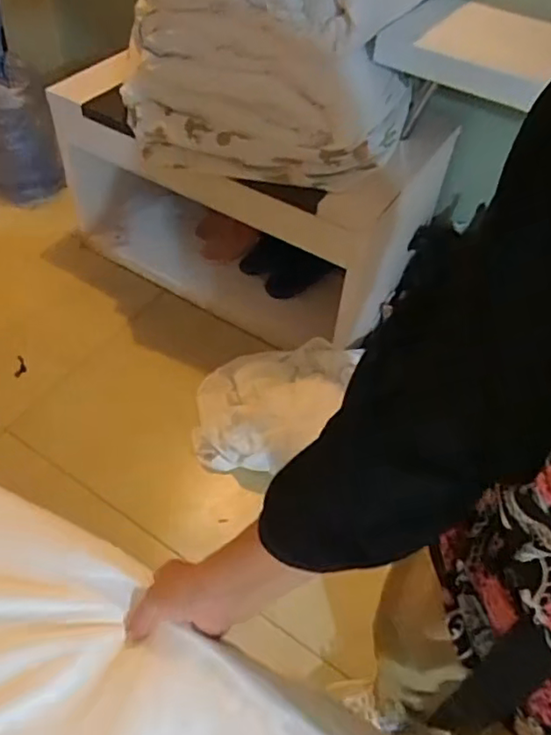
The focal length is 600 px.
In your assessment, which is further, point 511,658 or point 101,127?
point 101,127

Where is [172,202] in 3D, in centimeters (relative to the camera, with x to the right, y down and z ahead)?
(-29.9, -48.1, 168.4)

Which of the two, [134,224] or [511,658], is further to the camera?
[134,224]

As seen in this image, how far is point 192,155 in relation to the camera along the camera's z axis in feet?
4.177

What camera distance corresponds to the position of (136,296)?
1807mm

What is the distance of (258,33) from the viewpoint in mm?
1100

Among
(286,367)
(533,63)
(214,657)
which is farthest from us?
(286,367)

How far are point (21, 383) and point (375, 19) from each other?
1143mm

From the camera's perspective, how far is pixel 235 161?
123.8 cm

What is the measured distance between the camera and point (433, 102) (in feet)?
4.320

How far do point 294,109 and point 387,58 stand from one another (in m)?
0.219

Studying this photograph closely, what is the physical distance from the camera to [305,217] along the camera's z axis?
120.9 centimetres

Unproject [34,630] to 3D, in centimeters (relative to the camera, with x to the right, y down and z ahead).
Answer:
(-22.0, 23.7, 55.6)

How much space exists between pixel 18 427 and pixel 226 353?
53.7 cm

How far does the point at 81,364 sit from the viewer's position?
1549 millimetres

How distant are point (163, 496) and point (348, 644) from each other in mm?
474

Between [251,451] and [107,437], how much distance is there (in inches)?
14.02

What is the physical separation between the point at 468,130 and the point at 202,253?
78.0cm

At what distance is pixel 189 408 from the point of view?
1464 mm

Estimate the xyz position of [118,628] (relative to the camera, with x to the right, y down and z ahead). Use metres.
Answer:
(-0.140, 0.230, 0.545)

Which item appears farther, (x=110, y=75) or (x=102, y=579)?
(x=110, y=75)

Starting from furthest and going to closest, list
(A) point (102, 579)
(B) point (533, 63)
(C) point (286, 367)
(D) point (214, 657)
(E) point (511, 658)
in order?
(C) point (286, 367) > (B) point (533, 63) > (A) point (102, 579) > (D) point (214, 657) > (E) point (511, 658)

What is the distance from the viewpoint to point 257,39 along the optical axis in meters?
1.108
